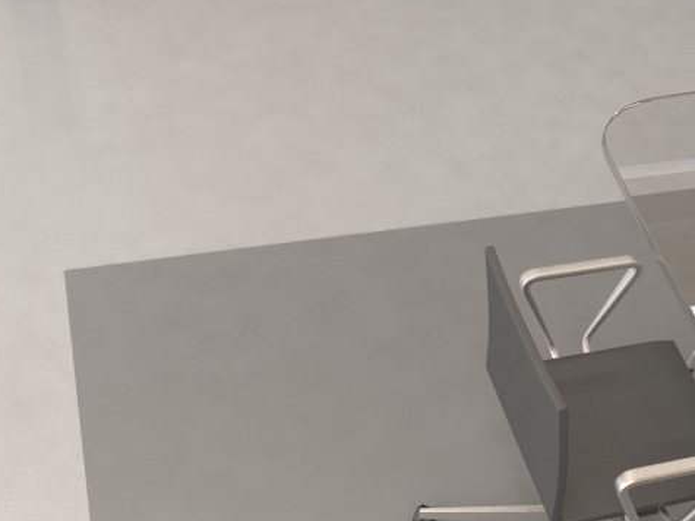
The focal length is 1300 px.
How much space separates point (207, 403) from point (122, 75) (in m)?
1.39

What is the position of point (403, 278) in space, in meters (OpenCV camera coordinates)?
(0.16, 0.05, 3.62)

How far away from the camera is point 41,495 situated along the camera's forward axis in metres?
3.08

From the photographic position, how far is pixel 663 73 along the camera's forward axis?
4.41 meters

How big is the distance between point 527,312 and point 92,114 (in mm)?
1500

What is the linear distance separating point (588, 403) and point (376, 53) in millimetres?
1951

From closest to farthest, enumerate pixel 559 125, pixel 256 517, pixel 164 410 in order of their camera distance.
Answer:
1. pixel 256 517
2. pixel 164 410
3. pixel 559 125

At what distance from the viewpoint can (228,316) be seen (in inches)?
137

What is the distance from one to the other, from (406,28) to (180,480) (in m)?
2.02

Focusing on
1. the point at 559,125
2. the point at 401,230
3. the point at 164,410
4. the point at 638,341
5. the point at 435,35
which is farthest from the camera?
the point at 435,35

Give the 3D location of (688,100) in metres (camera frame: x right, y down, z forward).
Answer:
(0.83, -0.39, 3.09)

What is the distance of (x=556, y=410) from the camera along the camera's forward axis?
90.4 inches

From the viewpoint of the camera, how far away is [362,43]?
4433 mm

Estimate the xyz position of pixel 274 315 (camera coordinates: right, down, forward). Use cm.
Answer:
(-19, 14, 350)

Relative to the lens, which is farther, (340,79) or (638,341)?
(340,79)

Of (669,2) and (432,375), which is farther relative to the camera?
(669,2)

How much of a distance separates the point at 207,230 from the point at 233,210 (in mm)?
111

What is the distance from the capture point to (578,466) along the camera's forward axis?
266 cm

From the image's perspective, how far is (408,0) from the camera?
464cm

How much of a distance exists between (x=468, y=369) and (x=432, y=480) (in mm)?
369

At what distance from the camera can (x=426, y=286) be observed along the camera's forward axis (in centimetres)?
361

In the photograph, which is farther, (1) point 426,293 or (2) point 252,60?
(2) point 252,60

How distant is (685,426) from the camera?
2.75 meters
